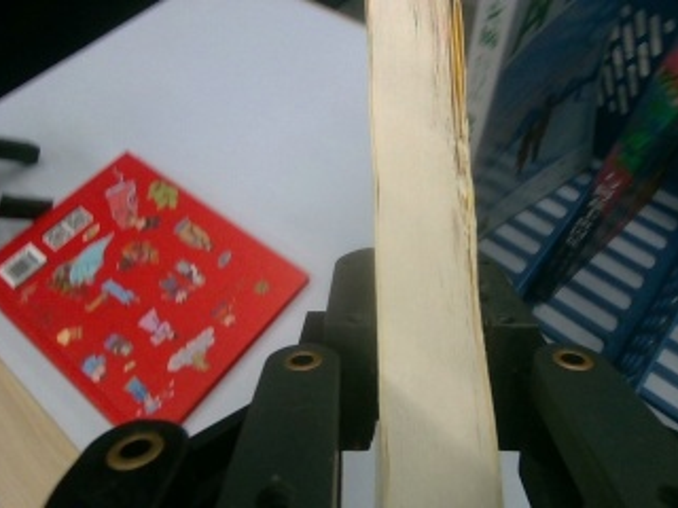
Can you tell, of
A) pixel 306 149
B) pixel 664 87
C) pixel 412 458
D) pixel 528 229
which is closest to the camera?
pixel 412 458

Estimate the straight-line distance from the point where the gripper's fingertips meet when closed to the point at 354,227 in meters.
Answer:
0.30

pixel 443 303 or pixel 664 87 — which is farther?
pixel 664 87

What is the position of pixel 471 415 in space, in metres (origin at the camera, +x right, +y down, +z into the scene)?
(0.020, 0.024, 0.068)

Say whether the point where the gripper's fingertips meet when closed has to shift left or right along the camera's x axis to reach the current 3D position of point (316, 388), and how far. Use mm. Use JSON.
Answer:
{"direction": "left", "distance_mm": 20}

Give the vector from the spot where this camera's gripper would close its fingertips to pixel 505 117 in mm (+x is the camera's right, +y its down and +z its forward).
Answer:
(84, -89, 159)

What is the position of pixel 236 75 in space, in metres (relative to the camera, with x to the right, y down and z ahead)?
(-0.116, -0.205, 0.534)

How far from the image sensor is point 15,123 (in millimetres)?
530

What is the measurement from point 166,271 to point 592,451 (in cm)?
38.8

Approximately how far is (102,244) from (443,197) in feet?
1.34

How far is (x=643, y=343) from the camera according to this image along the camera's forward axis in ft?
0.93

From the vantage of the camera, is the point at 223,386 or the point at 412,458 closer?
the point at 412,458

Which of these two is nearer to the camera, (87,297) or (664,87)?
(664,87)

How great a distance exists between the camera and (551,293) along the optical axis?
34.6 centimetres

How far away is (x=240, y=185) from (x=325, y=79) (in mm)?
165

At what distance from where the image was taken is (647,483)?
0.05 m

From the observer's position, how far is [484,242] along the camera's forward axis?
1.280ft

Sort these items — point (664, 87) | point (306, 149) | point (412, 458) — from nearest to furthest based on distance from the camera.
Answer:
1. point (412, 458)
2. point (664, 87)
3. point (306, 149)

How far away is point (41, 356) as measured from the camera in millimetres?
386

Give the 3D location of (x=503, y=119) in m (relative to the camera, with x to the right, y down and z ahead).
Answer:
(0.098, -0.080, 0.269)

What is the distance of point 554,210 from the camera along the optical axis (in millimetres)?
398

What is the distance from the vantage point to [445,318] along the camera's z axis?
73 mm

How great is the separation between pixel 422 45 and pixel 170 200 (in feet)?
1.27

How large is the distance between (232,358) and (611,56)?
1.263ft

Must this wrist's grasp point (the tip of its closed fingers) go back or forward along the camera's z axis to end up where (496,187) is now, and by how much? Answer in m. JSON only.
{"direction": "forward", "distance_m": 0.234}

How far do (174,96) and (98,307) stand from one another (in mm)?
260

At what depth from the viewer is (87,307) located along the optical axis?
390mm
